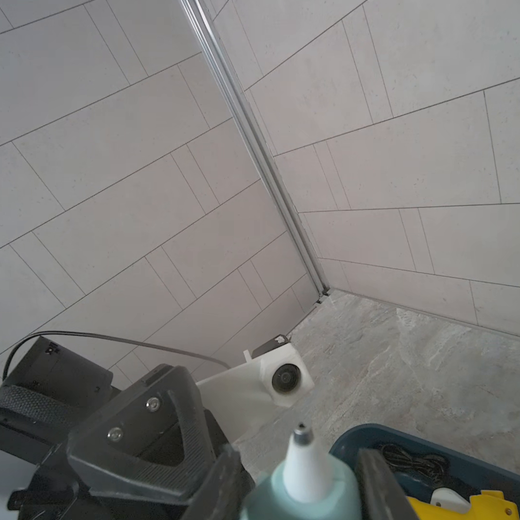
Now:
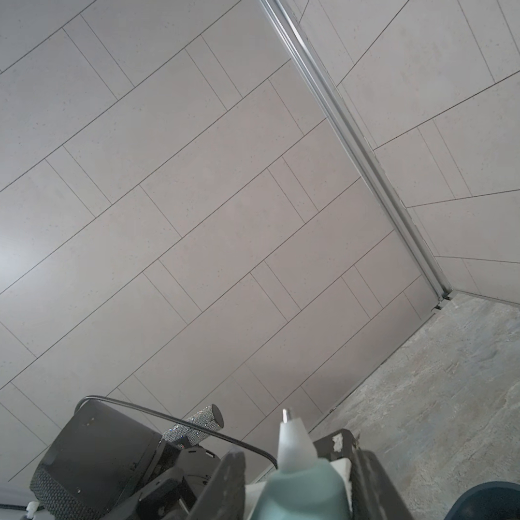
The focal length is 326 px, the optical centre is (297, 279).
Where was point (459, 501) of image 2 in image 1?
[335, 445]
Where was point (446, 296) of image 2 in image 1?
[325, 293]
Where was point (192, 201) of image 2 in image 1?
[80, 173]
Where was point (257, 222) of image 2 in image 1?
[156, 206]
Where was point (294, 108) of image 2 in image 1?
[202, 100]
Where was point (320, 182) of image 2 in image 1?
[223, 177]
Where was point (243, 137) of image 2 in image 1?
[146, 117]
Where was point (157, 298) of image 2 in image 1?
[26, 277]
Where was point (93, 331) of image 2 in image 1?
out of view
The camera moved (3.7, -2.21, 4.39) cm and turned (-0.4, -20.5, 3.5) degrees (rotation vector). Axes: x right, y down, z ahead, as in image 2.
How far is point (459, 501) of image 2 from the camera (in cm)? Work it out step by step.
Match in image 1: (335, 445)
Lens distortion: small, but non-square pixels can throw off triangulation
Depth by eye ≈ 32.1 cm
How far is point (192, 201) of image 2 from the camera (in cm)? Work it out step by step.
Match in image 1: (80, 173)
Lens distortion: small, but non-square pixels can throw off triangulation
Depth by eye ≈ 64.6 cm
